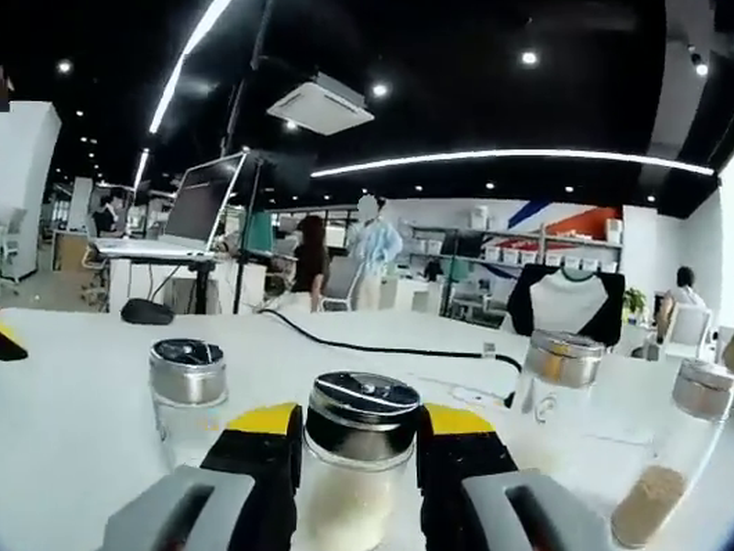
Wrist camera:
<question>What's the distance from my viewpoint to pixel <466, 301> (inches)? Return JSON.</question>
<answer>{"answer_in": 168.0}</answer>
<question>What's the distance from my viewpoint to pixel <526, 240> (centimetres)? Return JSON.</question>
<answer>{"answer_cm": 440.7}</answer>
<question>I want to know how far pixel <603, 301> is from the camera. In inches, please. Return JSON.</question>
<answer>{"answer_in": 28.0}</answer>
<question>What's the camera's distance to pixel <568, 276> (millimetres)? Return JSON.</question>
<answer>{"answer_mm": 876}</answer>
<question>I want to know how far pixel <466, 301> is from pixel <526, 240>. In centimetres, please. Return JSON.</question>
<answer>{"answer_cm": 155.4}</answer>
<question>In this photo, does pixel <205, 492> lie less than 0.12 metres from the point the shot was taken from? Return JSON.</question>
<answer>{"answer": true}</answer>
